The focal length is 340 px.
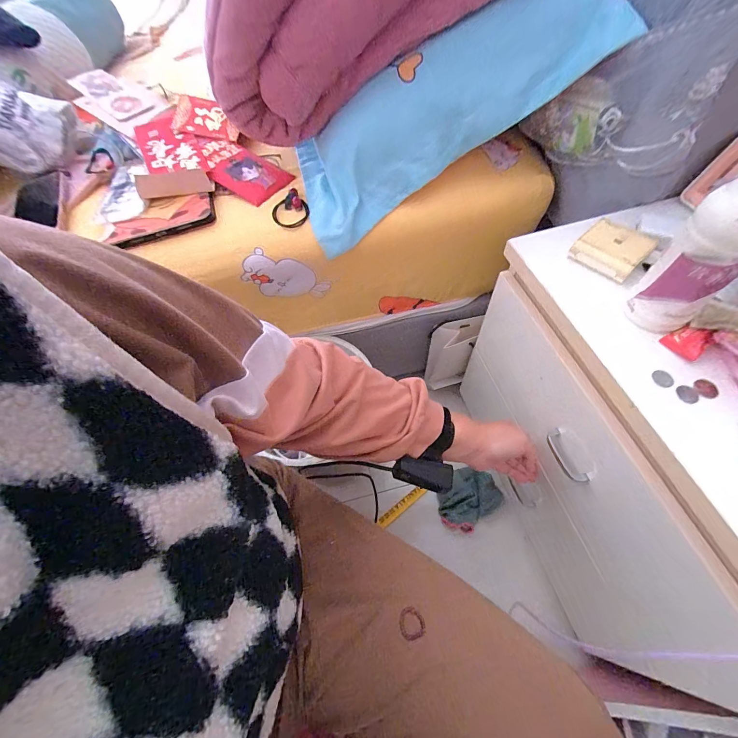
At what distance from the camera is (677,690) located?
37.8 cm

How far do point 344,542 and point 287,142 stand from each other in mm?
555

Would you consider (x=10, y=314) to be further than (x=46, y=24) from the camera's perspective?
No

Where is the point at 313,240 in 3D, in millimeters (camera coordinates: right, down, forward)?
(-83, -190, 505)

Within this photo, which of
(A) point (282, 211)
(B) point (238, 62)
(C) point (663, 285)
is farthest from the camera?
(A) point (282, 211)

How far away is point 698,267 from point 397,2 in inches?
16.30

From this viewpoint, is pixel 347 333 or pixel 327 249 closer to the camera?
pixel 327 249

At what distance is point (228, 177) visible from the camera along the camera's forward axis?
0.538 meters

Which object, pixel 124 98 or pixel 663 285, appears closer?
pixel 663 285

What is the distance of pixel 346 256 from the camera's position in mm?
523

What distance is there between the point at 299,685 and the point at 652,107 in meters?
0.703

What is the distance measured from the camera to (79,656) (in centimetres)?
14.9

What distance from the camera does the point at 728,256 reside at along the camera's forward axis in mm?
279

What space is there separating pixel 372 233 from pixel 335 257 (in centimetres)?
6.6

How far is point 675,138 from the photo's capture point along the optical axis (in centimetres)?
40.0

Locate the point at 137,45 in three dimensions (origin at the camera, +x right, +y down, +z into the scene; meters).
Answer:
(-0.675, -0.945, 0.997)

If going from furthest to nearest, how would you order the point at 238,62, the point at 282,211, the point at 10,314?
the point at 282,211 → the point at 238,62 → the point at 10,314

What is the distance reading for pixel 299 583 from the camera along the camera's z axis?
0.993ft

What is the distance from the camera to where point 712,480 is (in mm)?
284

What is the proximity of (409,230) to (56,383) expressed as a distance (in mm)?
468

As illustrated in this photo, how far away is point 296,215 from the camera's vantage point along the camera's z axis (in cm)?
50.7

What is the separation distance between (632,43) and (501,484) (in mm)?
706

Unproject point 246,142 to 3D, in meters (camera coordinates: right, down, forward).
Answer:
(-0.210, -0.387, 0.582)
